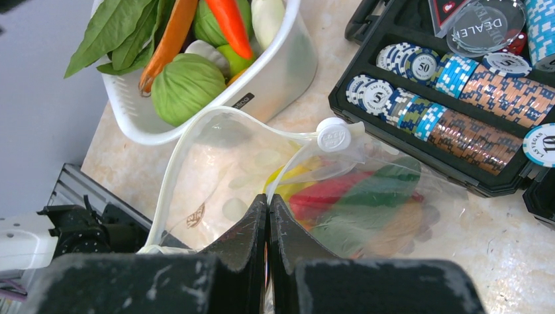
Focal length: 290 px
Q: Which is farther away in this picture, pixel (157, 181) or pixel (250, 123)?
A: Pixel (157, 181).
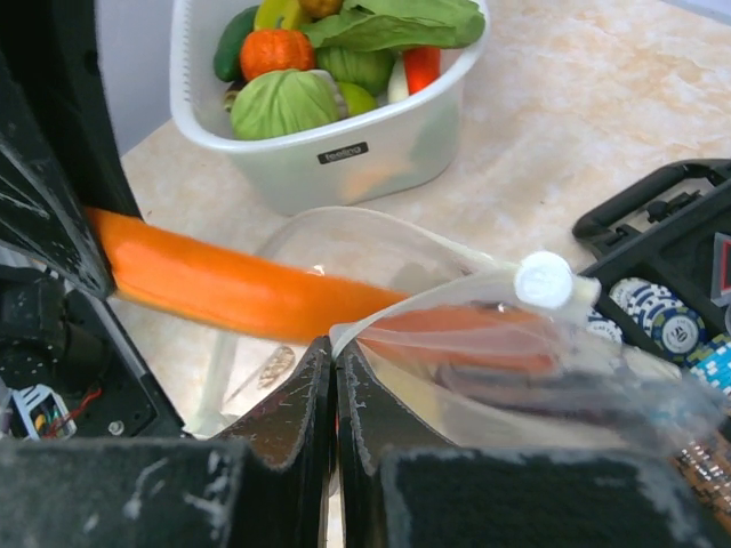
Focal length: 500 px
Q: Which is farther away in this picture, pixel (620, 23) or pixel (197, 96)?
A: Pixel (620, 23).
